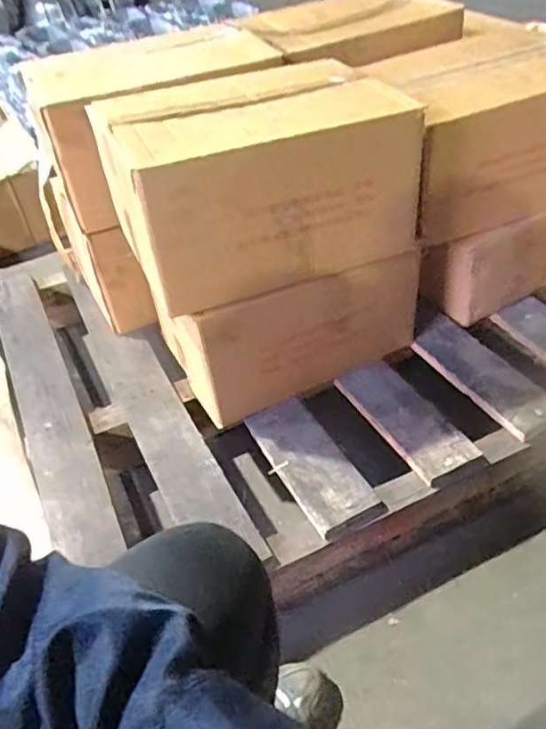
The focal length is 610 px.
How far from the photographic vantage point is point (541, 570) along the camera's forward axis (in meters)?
0.855

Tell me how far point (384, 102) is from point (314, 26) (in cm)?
33.9

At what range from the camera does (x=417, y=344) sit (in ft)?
3.302

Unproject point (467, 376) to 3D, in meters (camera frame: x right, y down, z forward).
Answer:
(0.300, 0.019, 0.940)

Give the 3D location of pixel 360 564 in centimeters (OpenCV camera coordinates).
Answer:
(12.1, 27.8, 84.9)

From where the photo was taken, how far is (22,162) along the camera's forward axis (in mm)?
1545

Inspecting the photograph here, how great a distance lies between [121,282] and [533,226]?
69.0cm

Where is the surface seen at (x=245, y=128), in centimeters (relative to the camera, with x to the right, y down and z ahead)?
(-3.5, -30.1, 78.5)

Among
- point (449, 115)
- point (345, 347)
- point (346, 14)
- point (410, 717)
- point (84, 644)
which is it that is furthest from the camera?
point (346, 14)

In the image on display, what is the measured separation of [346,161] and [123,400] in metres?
0.520

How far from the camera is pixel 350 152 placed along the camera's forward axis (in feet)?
2.458

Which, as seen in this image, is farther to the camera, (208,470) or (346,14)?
(346,14)

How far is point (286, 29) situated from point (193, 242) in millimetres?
504

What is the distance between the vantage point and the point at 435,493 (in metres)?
0.824

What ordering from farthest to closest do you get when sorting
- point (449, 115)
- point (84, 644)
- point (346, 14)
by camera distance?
point (346, 14) → point (449, 115) → point (84, 644)

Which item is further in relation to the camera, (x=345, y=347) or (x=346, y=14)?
(x=346, y=14)

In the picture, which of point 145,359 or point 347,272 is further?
point 145,359

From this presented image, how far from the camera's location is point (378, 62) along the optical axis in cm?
99.7

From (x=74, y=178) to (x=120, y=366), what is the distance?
0.310m

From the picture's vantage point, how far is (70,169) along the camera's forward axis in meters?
0.918

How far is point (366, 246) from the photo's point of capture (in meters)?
0.840

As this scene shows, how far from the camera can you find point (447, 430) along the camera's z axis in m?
0.865

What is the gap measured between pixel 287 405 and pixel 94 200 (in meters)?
0.432
